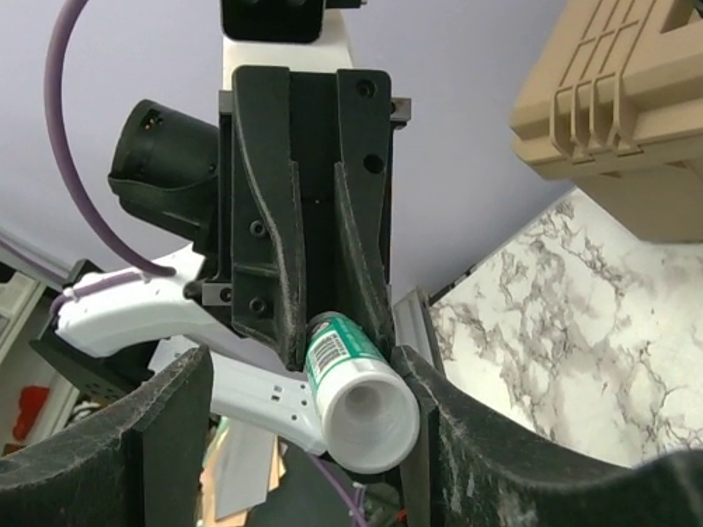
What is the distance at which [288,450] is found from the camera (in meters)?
0.882

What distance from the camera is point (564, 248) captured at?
0.662 m

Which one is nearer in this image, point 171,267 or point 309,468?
point 171,267

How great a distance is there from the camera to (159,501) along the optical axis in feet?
0.305

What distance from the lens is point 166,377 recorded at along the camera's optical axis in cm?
11.4

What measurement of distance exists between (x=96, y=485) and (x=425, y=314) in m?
0.750

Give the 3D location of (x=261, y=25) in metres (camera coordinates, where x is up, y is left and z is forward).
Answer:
(0.098, 0.037, 0.227)

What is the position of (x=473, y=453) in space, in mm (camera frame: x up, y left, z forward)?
(-26, -17, 76)

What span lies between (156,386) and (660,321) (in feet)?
1.710

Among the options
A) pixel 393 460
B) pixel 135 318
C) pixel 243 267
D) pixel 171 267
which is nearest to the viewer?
pixel 393 460

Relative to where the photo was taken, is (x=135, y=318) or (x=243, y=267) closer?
(x=243, y=267)

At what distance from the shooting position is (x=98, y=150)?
684mm

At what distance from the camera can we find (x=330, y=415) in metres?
0.107

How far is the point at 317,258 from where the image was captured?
0.699 ft

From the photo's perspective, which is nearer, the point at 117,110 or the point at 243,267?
the point at 243,267

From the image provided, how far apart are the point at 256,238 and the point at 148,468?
13.3cm

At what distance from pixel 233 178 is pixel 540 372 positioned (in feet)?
1.553

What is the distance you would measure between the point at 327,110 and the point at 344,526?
0.607 meters

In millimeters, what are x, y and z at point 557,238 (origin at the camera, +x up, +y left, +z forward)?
(29, -249, 680)

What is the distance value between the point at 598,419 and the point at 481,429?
483mm

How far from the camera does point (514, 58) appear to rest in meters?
0.653

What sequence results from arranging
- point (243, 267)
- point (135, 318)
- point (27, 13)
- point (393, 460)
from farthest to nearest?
point (27, 13), point (135, 318), point (243, 267), point (393, 460)

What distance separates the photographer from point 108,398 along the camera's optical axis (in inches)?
20.90
